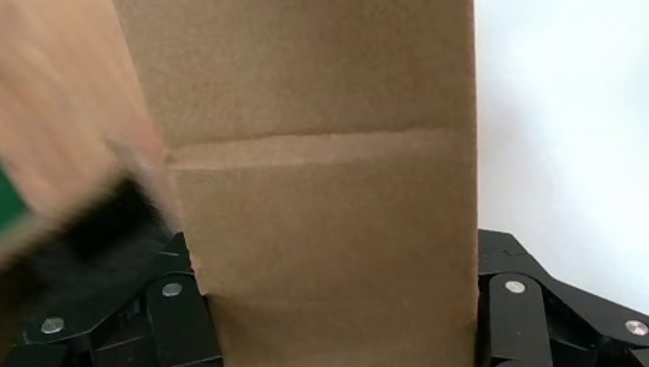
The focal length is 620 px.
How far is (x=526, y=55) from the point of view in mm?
443

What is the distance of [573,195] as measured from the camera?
0.469 meters

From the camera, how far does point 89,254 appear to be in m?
0.507

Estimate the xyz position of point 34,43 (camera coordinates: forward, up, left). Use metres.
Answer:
(0.473, 0.110, 0.227)

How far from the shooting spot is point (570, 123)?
454 millimetres

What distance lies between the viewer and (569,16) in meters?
0.433

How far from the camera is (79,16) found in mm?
464

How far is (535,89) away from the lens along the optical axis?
449 millimetres

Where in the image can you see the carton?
(320, 216)

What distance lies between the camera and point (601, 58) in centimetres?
43.9

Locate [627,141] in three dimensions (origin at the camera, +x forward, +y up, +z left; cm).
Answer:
(45.4, 3.0, -21.9)
